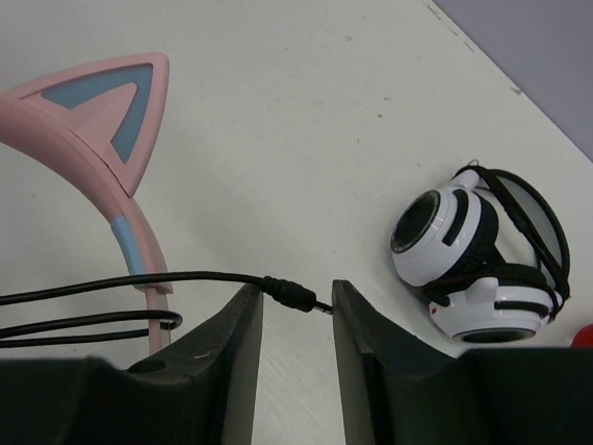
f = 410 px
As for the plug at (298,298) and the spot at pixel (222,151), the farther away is the spot at pixel (222,151).
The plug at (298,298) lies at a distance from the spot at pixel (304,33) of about 16.1 inches.
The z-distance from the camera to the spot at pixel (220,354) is 3.2 inches.
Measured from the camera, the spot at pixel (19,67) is 14.6 inches away.
